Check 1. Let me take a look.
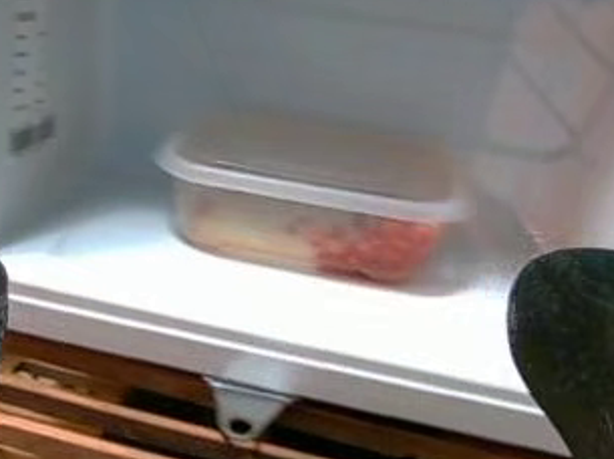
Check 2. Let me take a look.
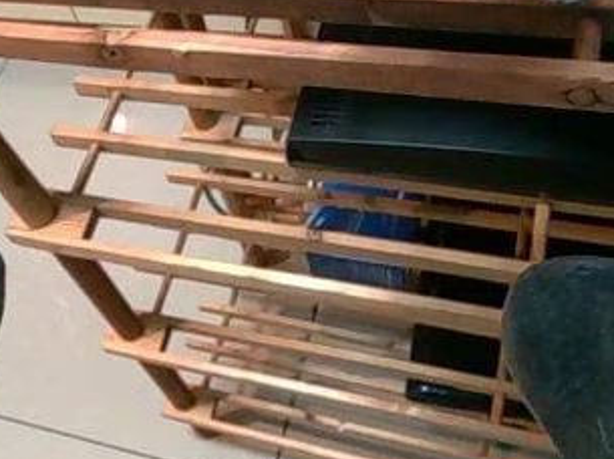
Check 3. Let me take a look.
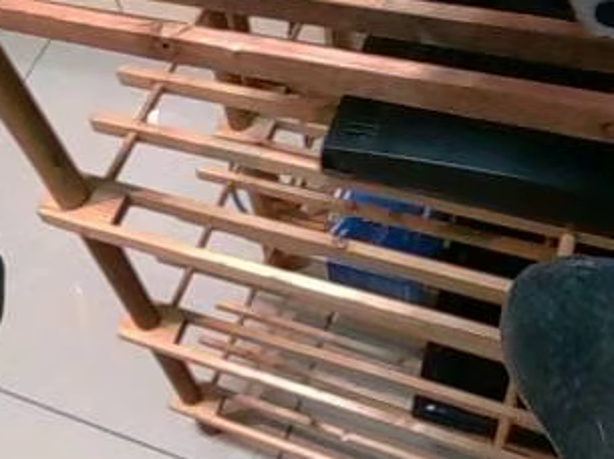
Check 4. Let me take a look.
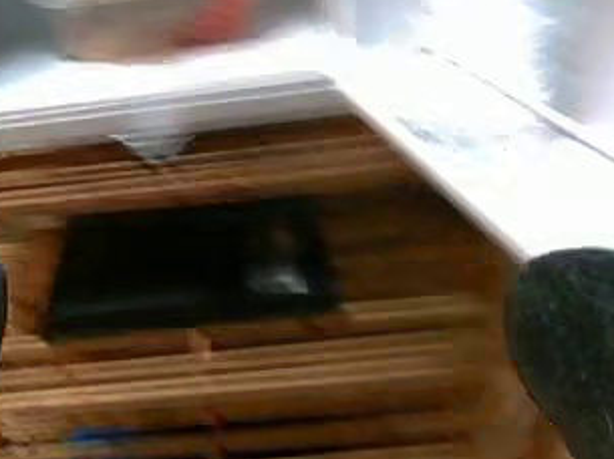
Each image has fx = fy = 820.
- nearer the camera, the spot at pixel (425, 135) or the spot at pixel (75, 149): the spot at pixel (425, 135)
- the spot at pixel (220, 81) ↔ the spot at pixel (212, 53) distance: 6.0 centimetres
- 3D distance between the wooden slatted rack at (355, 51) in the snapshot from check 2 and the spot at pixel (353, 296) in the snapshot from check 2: 18.1 centimetres
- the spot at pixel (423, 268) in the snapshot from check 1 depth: 51.7 centimetres
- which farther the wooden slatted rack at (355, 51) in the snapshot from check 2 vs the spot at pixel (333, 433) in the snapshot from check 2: the spot at pixel (333, 433) in the snapshot from check 2
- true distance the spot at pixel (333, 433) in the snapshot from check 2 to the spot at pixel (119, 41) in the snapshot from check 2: 59.9 centimetres
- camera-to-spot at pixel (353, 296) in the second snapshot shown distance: 41.3 centimetres
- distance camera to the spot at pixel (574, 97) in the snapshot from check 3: 25.5 centimetres
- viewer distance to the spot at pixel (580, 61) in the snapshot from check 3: 26.8 centimetres
